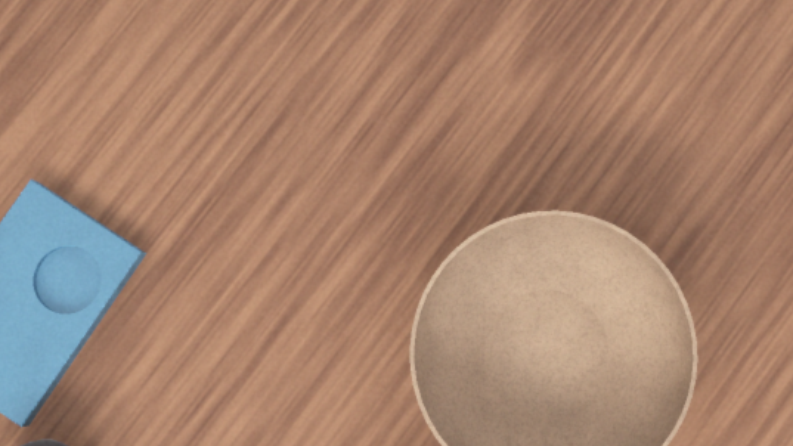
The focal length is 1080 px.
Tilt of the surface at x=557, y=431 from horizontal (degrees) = 30
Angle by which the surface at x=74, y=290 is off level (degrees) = 0
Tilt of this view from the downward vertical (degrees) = 7
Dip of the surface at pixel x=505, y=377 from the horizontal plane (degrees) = 0
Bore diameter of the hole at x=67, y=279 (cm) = 3
